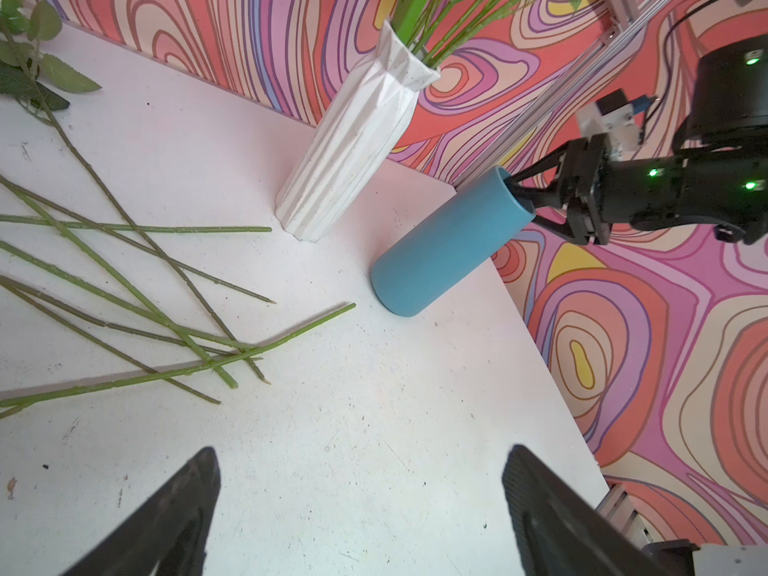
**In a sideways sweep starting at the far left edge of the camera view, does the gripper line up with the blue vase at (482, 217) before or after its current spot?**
after

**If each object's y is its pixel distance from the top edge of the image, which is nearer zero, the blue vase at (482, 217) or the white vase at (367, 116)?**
the white vase

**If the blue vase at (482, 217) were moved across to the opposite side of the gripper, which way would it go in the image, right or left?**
left

